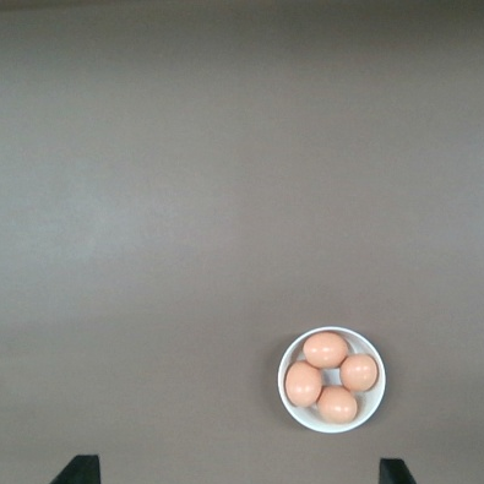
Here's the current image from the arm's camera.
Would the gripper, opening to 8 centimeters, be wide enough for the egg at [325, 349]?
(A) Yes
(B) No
(A) Yes
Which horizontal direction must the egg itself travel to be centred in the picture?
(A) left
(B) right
(A) left
